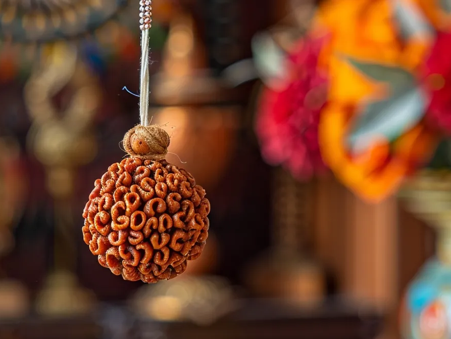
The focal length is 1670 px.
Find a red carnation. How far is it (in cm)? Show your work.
Location: (295, 114)
Edge pixels: (287, 168), (306, 40)
Span in the image = √((306 − 287)² + (168 − 40)²) = 129 px
Physical span ≈ 7.5 cm
Depth = focal length × physical span / span in the image = 1670 × 7.5 / 129 = 97.1 cm
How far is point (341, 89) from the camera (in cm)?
94.9
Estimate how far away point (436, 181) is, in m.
0.945
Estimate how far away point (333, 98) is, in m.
0.959
